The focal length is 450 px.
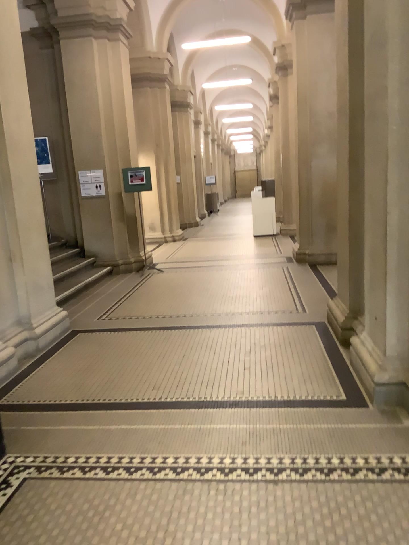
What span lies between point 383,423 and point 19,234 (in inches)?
132

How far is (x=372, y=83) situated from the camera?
274 cm

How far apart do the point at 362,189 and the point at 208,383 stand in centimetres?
186

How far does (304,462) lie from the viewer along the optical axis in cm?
235

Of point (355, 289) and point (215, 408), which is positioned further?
point (355, 289)

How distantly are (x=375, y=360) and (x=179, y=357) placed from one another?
1648 millimetres

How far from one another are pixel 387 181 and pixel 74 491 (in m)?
2.40

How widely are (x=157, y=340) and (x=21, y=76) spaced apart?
8.98ft

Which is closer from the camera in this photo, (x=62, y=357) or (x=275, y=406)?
(x=275, y=406)

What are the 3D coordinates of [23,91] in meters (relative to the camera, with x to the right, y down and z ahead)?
(-1.65, -1.63, 4.10)

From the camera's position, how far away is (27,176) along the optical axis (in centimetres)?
414

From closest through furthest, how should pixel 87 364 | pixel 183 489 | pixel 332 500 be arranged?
pixel 332 500 < pixel 183 489 < pixel 87 364

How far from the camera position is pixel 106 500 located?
216 cm

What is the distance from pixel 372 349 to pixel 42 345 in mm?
2924

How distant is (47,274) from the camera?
15.0ft

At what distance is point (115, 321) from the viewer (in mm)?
4957

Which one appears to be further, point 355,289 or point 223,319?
point 223,319

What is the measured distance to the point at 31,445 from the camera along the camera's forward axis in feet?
8.68

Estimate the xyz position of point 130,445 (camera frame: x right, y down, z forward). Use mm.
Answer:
(-436, 1007, 2611)

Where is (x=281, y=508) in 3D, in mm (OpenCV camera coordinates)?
(341, 1072, 2033)

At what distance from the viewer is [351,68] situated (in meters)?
3.58

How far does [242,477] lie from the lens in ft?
7.44

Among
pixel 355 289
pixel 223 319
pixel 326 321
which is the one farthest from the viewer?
pixel 223 319
